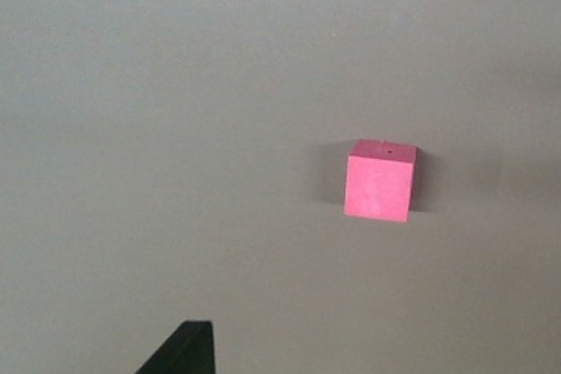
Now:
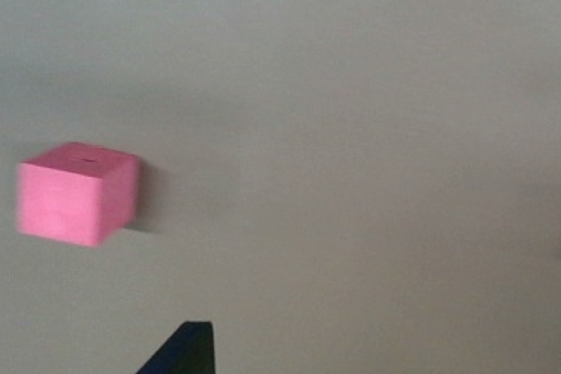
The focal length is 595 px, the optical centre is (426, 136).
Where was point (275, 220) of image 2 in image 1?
[534, 191]
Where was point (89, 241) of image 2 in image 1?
[399, 218]
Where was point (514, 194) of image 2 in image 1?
out of view
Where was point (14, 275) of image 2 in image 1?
[308, 259]
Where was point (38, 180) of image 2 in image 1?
[362, 169]
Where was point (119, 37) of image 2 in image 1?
[405, 47]
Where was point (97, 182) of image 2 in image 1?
[409, 167]
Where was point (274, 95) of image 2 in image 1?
[534, 84]
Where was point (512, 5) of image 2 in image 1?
out of view
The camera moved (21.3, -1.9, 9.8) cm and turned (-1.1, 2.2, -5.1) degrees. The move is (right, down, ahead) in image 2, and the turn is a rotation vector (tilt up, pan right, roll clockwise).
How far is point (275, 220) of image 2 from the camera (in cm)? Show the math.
Match in image 1: (534, 191)
Lens distortion: small
Corrected for the turn = (534, 191) rotated by (1.1, -2.2, 5.1) degrees = (506, 188)
Disparity in x = 506 - 275 = 231 px
Pixels from centre = 506 - 426 = 80 px
Depth = (focal length * move right - pixels from centre * move ahead) / disparity = (595 * 21.3 - 80 * 9.8) / 231 = (12673.5 - 784) / 231 = 11889.5 / 231 = 51.5 cm
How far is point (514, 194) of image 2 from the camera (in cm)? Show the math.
Match in image 1: out of view, so can't triangulate
Depth by eye ~ 50.4 cm
